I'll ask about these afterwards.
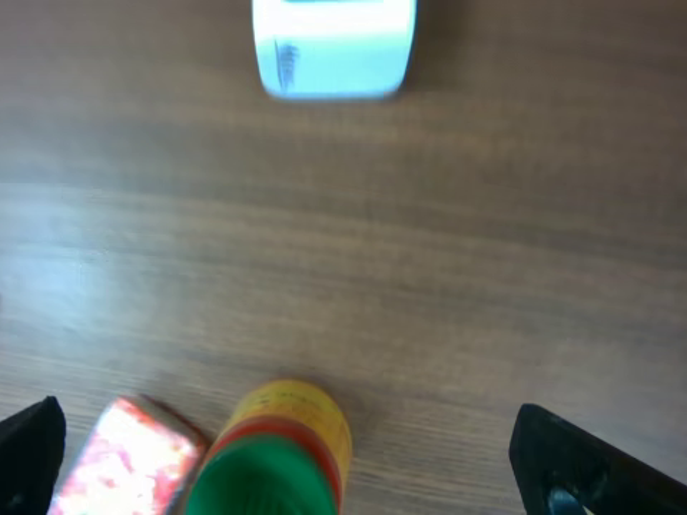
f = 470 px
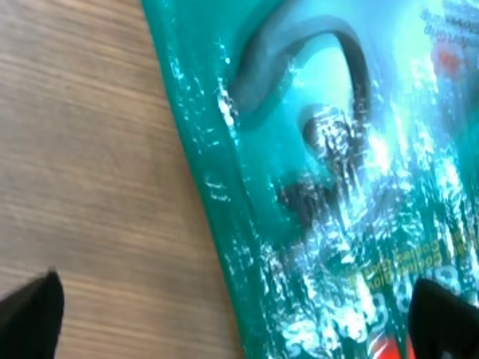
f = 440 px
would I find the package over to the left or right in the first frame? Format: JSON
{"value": "left"}
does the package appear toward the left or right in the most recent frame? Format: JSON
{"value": "right"}
